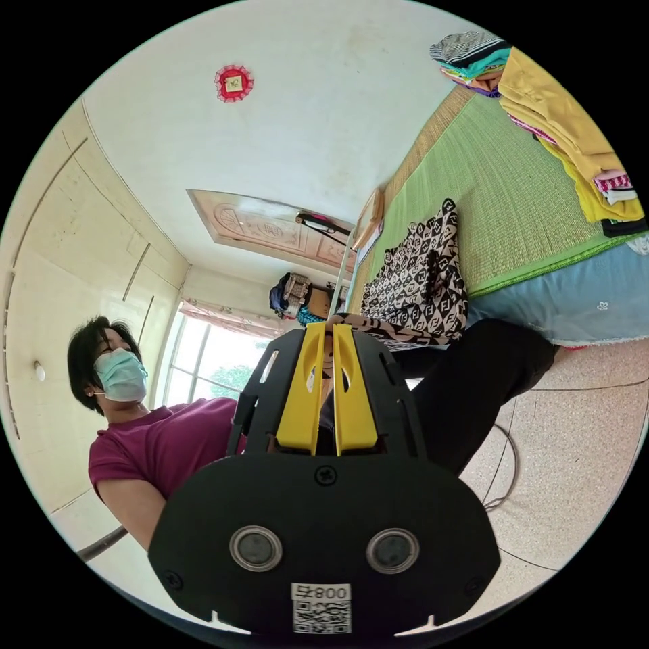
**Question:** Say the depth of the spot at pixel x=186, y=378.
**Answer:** around 3.05 meters

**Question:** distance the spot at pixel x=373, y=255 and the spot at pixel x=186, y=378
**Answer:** around 3.91 meters

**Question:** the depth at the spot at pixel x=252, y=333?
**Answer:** around 3.10 meters

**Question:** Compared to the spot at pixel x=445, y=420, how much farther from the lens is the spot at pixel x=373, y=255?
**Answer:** around 0.75 meters

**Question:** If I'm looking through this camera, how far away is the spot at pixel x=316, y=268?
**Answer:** around 2.41 meters

